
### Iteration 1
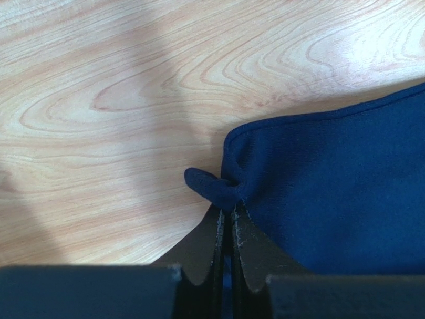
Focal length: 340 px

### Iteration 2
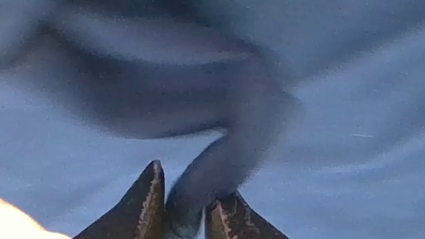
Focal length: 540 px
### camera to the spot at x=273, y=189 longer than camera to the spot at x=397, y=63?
yes

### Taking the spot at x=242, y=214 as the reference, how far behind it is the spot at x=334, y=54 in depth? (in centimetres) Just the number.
5.6


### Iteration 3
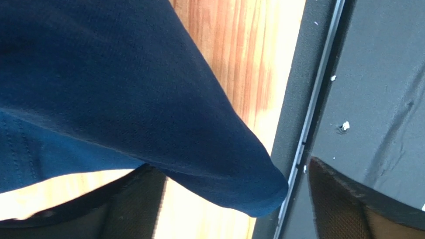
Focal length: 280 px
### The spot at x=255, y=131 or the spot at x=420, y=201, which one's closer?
spot at x=255, y=131

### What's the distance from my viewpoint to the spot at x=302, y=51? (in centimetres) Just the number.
16.2

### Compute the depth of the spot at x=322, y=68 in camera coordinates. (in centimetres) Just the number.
16.7

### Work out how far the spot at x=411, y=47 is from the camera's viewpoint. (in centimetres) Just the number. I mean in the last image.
15.8

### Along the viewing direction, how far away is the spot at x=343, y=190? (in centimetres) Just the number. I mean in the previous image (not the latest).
21.4

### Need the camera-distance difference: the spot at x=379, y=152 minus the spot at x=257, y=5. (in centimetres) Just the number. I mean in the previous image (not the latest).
4.5

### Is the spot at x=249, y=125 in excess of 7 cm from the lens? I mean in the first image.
yes

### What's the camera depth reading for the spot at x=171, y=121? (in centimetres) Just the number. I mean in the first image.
14.0

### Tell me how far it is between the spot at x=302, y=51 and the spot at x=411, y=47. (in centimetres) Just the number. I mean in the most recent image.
6.6

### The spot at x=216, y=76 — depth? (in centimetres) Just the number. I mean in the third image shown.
16.8

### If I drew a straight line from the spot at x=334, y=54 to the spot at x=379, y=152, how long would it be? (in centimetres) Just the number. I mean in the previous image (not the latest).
5.2

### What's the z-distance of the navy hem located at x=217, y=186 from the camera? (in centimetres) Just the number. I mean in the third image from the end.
13.7

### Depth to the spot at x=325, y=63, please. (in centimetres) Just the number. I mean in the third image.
16.6

